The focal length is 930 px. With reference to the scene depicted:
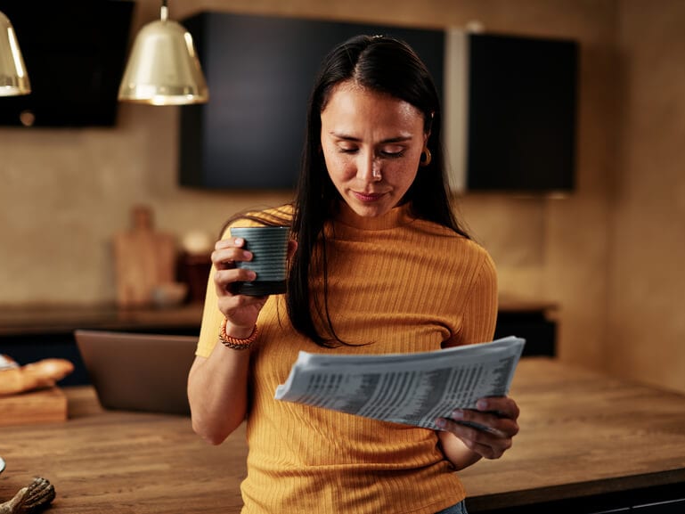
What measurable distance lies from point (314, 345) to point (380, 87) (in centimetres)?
42

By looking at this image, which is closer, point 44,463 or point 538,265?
point 44,463

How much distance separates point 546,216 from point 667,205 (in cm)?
63

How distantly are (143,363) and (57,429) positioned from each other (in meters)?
0.25

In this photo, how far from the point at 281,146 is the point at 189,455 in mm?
2307

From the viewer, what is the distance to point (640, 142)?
4.99m

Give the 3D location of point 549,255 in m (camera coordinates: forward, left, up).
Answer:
(5.10, -1.13, 0.01)

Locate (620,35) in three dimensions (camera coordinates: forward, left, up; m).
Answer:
(5.14, -1.53, 1.22)

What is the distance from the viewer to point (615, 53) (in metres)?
5.14

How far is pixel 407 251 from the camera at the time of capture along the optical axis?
62.8 inches

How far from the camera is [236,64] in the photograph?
155 inches

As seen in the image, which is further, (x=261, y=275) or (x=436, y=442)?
(x=436, y=442)

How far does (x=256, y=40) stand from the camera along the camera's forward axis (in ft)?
13.0

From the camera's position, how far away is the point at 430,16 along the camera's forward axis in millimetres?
4746

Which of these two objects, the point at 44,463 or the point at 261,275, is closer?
the point at 261,275

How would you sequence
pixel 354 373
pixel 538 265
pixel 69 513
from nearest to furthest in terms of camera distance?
pixel 354 373, pixel 69 513, pixel 538 265

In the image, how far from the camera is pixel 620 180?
5125 mm

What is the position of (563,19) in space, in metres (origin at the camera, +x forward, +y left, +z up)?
(5.04, -1.20, 1.29)

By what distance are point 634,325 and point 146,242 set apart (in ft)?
8.75

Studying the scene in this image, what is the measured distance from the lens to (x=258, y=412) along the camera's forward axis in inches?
59.2

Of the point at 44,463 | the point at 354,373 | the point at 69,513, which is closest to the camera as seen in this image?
the point at 354,373

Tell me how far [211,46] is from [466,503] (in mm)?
2685

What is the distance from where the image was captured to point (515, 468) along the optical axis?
1.87 metres
